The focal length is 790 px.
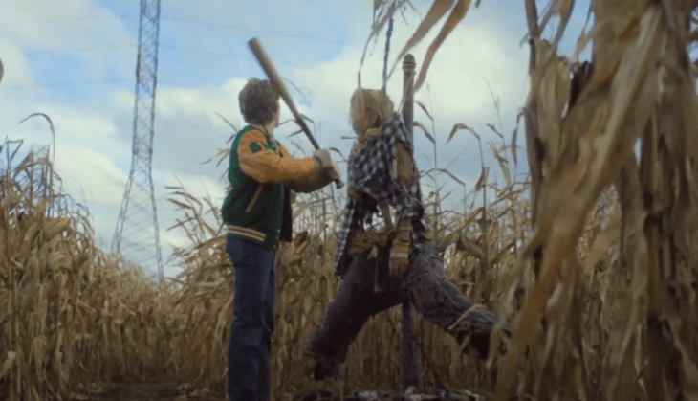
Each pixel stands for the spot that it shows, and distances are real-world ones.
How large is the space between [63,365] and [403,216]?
2.77 meters

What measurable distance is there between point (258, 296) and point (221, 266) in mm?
1420

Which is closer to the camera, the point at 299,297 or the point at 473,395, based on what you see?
the point at 473,395

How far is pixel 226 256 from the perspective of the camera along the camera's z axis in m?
4.83

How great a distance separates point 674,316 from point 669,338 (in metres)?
0.03

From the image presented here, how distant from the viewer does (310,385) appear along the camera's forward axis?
159 inches

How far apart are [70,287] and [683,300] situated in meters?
4.80

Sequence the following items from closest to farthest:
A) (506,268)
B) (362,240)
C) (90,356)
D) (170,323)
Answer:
1. (362,240)
2. (506,268)
3. (90,356)
4. (170,323)

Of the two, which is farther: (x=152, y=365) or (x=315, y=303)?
(x=152, y=365)

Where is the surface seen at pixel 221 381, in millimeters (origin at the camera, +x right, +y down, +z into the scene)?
(-778, 1101, 4809)

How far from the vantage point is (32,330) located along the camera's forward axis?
4102mm

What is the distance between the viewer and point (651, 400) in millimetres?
891

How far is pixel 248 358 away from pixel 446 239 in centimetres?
123

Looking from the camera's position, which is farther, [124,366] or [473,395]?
[124,366]

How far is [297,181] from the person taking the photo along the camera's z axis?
3.36 metres

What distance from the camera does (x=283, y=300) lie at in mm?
4328

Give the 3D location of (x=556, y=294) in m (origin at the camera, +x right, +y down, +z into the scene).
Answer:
(0.23, 0.10, 0.86)

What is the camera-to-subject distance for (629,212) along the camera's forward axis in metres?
0.91

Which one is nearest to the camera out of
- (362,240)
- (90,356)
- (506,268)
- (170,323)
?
(362,240)

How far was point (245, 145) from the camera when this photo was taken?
3.30 meters

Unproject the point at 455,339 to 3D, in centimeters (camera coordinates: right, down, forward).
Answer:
(44, 57, 324)

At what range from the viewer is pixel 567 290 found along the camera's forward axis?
2.85 feet

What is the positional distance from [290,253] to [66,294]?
5.40 ft
